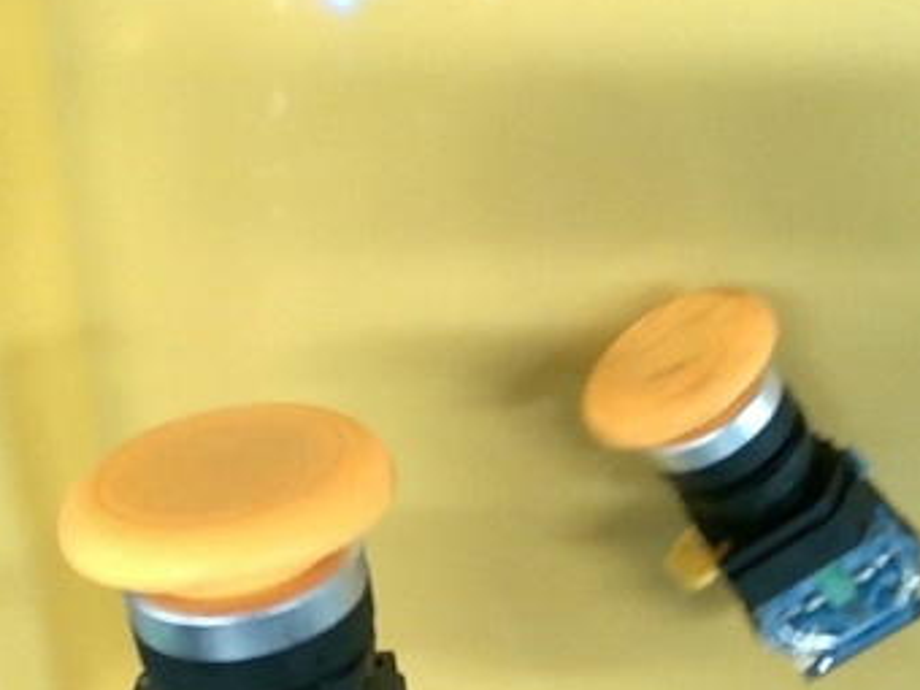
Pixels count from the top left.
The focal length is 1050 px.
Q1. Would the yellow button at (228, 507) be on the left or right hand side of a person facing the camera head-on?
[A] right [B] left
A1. A

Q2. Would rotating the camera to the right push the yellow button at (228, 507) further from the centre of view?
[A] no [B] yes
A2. B

